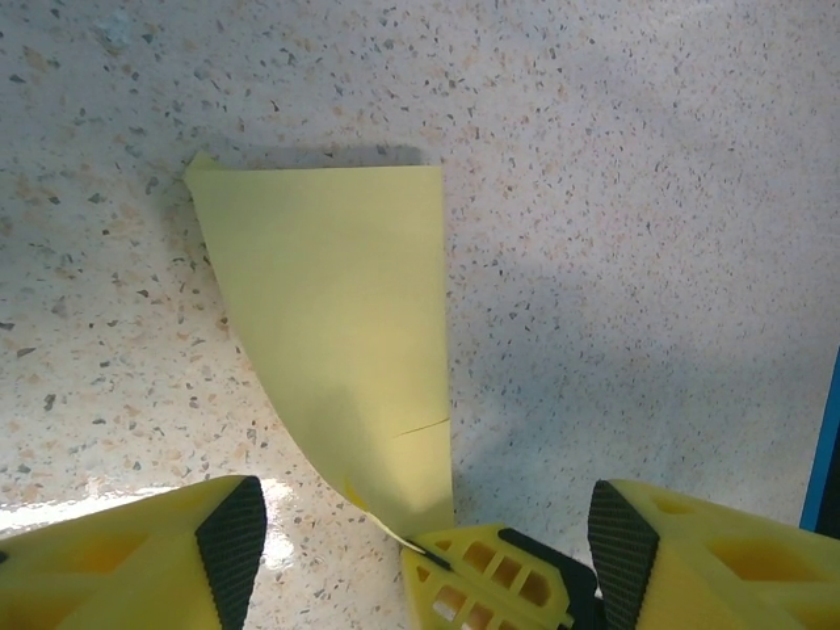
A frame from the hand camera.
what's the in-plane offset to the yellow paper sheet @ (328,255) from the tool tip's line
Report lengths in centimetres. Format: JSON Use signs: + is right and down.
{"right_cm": -3.3, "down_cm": -1.3}
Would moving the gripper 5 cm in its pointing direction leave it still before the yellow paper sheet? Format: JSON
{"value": true}
